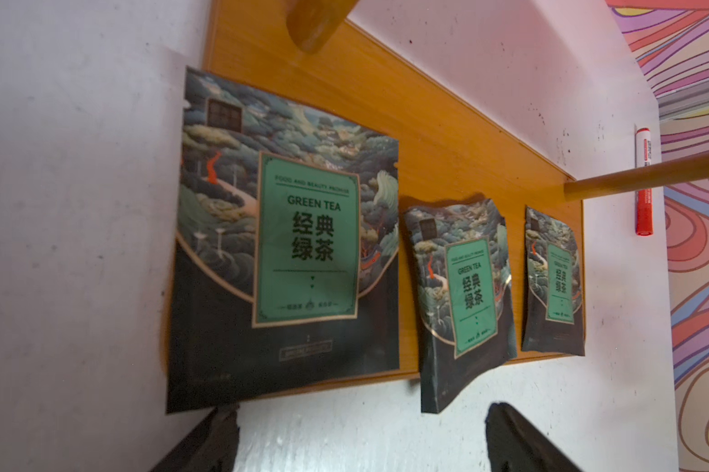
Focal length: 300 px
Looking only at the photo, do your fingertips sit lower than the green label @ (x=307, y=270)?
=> yes
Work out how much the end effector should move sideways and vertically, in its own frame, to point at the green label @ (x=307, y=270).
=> left: 0.018 meters, then up: 0.036 meters
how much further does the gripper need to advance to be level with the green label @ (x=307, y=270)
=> 0.025 meters
